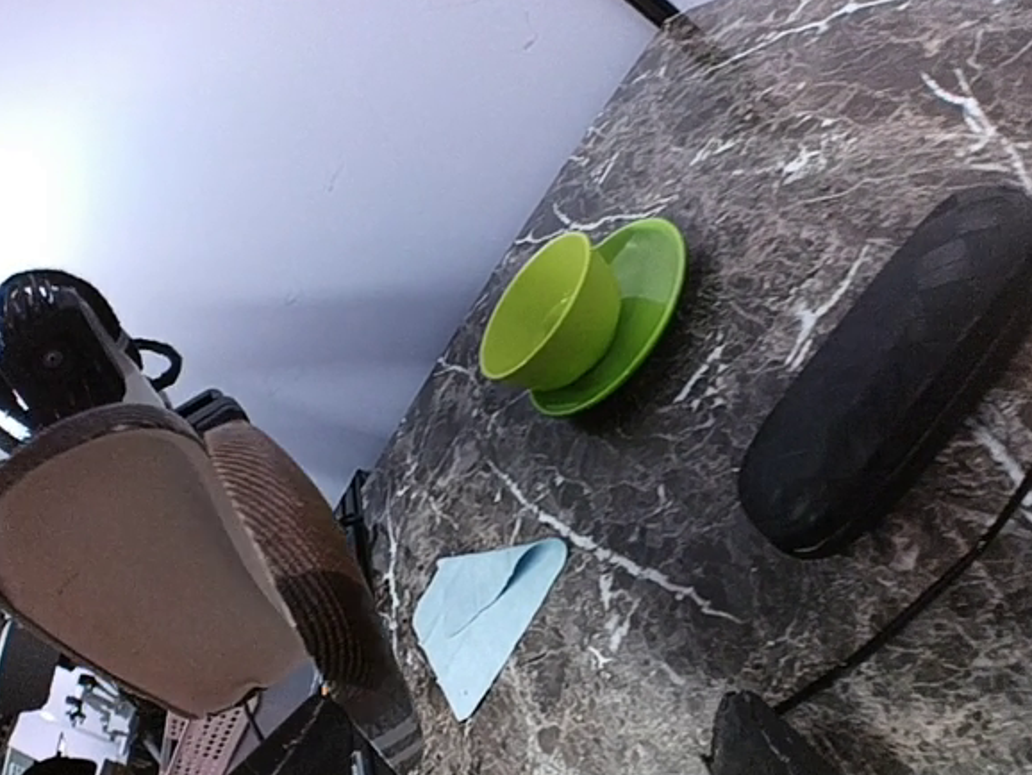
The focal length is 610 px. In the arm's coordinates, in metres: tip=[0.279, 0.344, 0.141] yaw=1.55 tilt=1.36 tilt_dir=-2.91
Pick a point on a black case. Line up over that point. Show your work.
Black case: at (941, 318)
Where the gripper would land: (857, 773)
Gap right in the image ≈ 0.092 m
Gap up in the image ≈ 0.108 m
Image right, in the arm's axes = (cos(yaw), sin(yaw)) = (cos(1.55), sin(1.55)) = (0.021, 1.000)
Image up, in the arm's axes = (-sin(yaw), cos(yaw)) = (-1.000, 0.021)
Move = gap right * image right + gap up * image up = 0.092 * (0.021, 1.000) + 0.108 * (-1.000, 0.021) = (-0.106, 0.094) m
Target = tip + move = (0.279, 0.344) + (-0.106, 0.094) = (0.173, 0.438) m
Length of the move = sqrt((-0.106)^2 + 0.094^2) = 0.142 m
Lined up already (within 0.02 m)? 0.142 >= 0.02, so no
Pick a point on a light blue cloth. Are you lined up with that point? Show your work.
Light blue cloth: at (481, 602)
Where the gripper would land: (857, 773)
Gap right in the image ≈ -0.215 m
Gap up in the image ≈ 0.161 m
Image right, in the arm's axes = (cos(yaw), sin(yaw)) = (cos(1.55), sin(1.55)) = (0.021, 1.000)
Image up, in the arm's axes = (-sin(yaw), cos(yaw)) = (-1.000, 0.021)
Move = gap right * image right + gap up * image up = -0.215 * (0.021, 1.000) + 0.161 * (-1.000, 0.021) = (-0.166, -0.212) m
Target = tip + move = (0.279, 0.344) + (-0.166, -0.212) = (0.113, 0.132) m
Length of the move = sqrt((-0.166)^2 + (-0.212)^2) = 0.269 m
Lined up (within 0.02 m)? 0.269 >= 0.02, so no
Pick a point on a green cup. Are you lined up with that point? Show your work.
Green cup: at (565, 343)
Where the gripper would land: (857, 773)
Gap right in the image ≈ -0.077 m
Gap up in the image ≈ 0.255 m
Image right, in the arm's axes = (cos(yaw), sin(yaw)) = (cos(1.55), sin(1.55)) = (0.021, 1.000)
Image up, in the arm's axes = (-sin(yaw), cos(yaw)) = (-1.000, 0.021)
Move = gap right * image right + gap up * image up = -0.077 * (0.021, 1.000) + 0.255 * (-1.000, 0.021) = (-0.257, -0.072) m
Target = tip + move = (0.279, 0.344) + (-0.257, -0.072) = (0.022, 0.272) m
Length of the move = sqrt((-0.257)^2 + (-0.072)^2) = 0.267 m
Lined up (within 0.02 m)? 0.267 >= 0.02, so no
